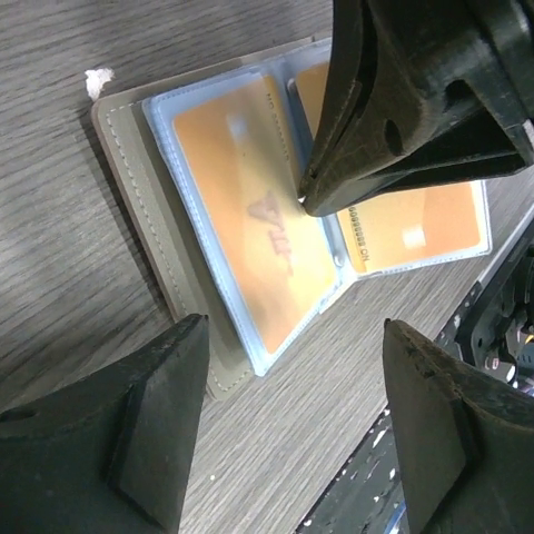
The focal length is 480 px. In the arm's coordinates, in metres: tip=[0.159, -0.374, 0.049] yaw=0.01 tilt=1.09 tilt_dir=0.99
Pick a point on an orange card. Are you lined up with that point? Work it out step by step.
Orange card: pixel (235, 139)
Spot straight below the gripper: (254, 321)
Error right in the image ≈ -0.007 m
Error up in the image ≈ 0.059 m
Image right, in the arm's axes = (cos(yaw), sin(yaw)) = (cos(0.01), sin(0.01)) = (1.000, 0.010)
Image up, in the arm's axes = (-sin(yaw), cos(yaw)) = (-0.010, 1.000)
Move = error right · image right + error up · image up = -0.007 · (1.000, 0.010) + 0.059 · (-0.010, 1.000) = (-0.008, 0.059) m
Target = tip + move = (0.159, -0.374) + (-0.008, 0.059) = (0.151, -0.315) m
Length of the move = √((-0.008)² + 0.059²) = 0.060 m
Lined up (within 0.02 m)? 0.060 ≥ 0.02, so no
